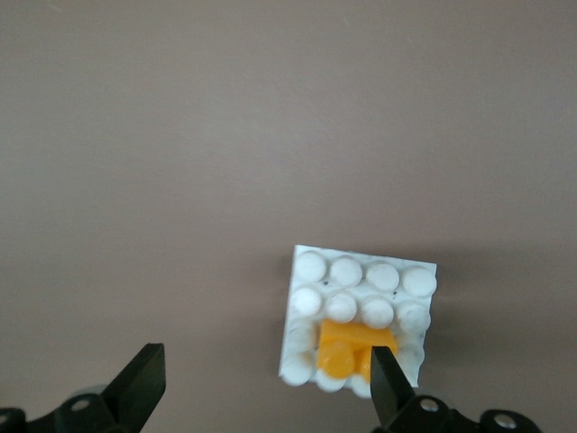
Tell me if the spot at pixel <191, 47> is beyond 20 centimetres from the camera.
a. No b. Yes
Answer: b
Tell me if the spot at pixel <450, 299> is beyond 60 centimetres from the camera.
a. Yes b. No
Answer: b
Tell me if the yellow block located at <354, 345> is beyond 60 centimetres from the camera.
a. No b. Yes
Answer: a
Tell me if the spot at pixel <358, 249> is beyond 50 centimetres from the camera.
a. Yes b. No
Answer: b
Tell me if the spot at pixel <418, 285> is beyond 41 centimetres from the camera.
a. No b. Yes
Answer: a
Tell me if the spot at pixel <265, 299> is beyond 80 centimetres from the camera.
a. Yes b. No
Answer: b
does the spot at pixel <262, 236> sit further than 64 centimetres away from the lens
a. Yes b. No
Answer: b
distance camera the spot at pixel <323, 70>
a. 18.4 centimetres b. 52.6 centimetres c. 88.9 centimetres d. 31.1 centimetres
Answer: d
